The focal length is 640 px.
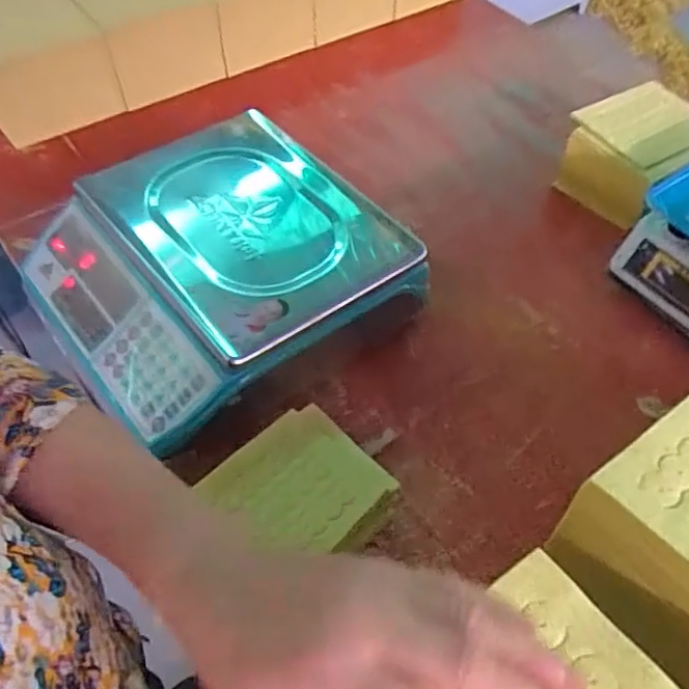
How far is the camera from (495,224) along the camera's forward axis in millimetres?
782

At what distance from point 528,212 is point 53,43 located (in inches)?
25.61

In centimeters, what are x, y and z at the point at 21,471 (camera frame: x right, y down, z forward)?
(-17.4, 6.9, 33.7)

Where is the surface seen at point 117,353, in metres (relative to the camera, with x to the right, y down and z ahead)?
(-0.208, 0.009, 0.583)

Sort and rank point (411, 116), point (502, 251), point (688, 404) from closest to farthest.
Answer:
point (688, 404), point (502, 251), point (411, 116)

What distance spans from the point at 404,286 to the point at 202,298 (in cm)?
19.0

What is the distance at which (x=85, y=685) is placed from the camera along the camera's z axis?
278 mm

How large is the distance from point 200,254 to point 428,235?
0.292 metres

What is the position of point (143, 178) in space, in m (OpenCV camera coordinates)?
(-0.199, -0.162, 0.642)

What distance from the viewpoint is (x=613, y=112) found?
82.0 cm

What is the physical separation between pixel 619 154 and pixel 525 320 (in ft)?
0.825

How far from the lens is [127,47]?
0.834 metres

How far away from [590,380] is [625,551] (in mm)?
322

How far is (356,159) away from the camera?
0.940 meters

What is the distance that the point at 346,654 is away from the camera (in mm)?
232

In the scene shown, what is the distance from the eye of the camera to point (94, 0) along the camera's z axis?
3.417 feet

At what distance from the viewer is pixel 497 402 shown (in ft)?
2.085

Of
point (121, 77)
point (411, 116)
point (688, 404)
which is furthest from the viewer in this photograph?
point (411, 116)

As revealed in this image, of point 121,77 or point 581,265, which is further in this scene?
point 121,77

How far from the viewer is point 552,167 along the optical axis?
87.2cm

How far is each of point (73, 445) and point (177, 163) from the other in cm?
39.4

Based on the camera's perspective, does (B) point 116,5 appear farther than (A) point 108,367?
Yes

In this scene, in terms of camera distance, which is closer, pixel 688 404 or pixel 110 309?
pixel 688 404
